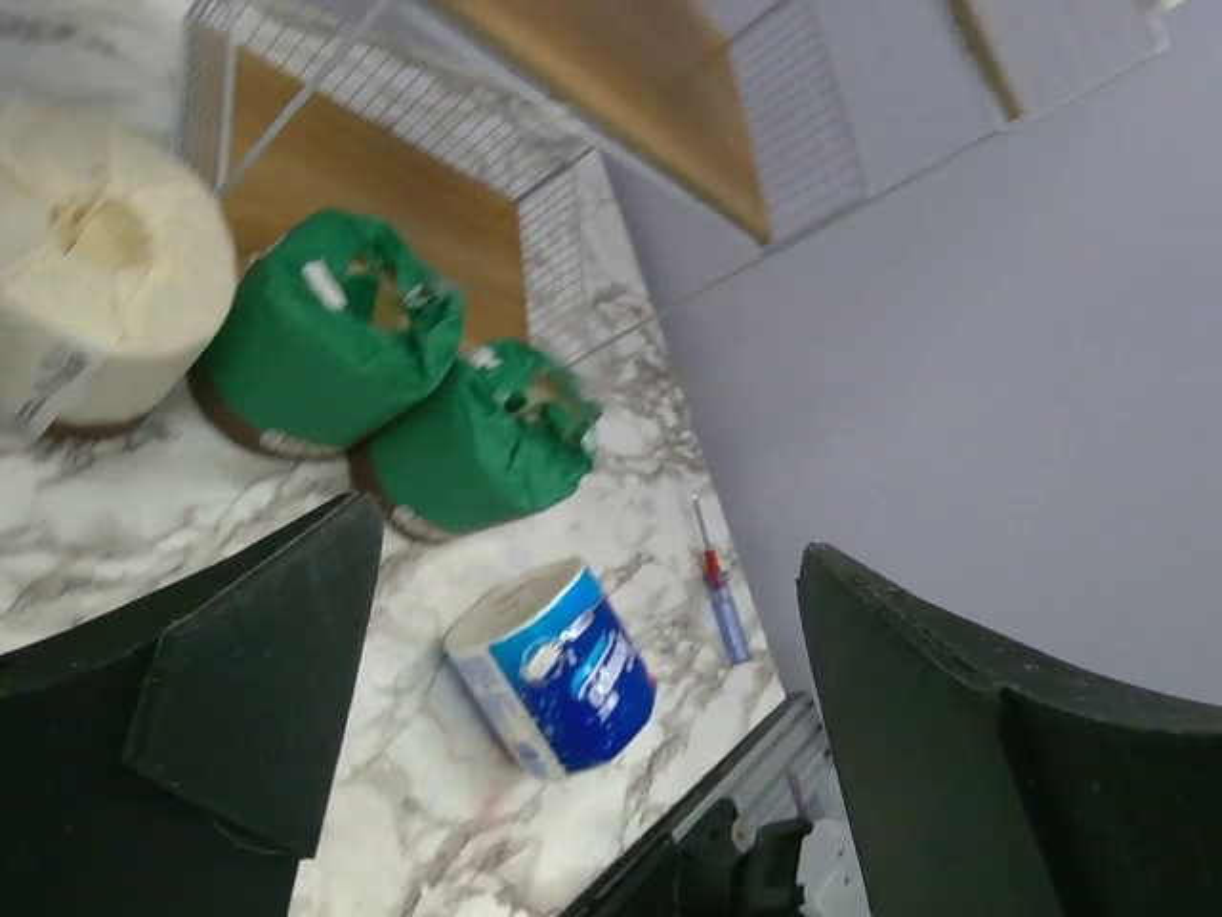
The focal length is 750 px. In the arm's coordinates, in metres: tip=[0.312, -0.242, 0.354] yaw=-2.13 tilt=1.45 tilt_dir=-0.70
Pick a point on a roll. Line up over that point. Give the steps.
Roll: at (117, 247)
Spot straight below the gripper: (63, 746)
Gap right in the picture ≈ -0.070 m, after correcting for the viewing angle (in raw pixels, the point is right of the landing spot)
Gap up in the picture ≈ 0.182 m
Picture right, in the arm's axes = (cos(yaw), sin(yaw)) = (cos(-2.13), sin(-2.13)) = (-0.531, -0.848)
Picture up, in the arm's axes = (-sin(yaw), cos(yaw)) = (0.848, -0.531)
Move = gap right × picture right + gap up × picture up = -0.070 × (-0.531, -0.848) + 0.182 × (0.848, -0.531) = (0.192, -0.037) m
Goal = tip + move = (0.312, -0.242) + (0.192, -0.037) = (0.504, -0.279) m
Length of the move = √(0.192² + (-0.037)²) = 0.196 m
Lined up to begin with (within 0.02 m)? 0.196 ≥ 0.02, so no
